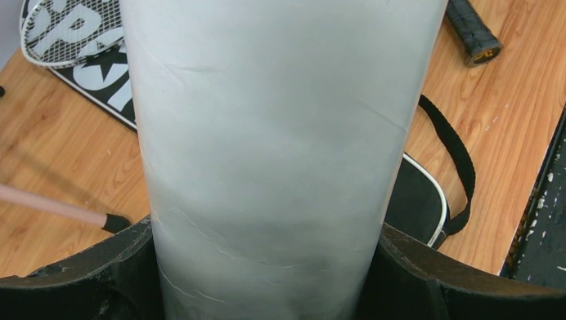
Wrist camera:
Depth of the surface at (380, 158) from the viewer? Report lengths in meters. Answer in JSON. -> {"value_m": 0.072}
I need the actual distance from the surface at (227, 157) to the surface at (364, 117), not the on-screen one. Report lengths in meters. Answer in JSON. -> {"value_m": 0.026}
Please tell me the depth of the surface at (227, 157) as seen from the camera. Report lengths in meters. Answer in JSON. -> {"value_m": 0.065}
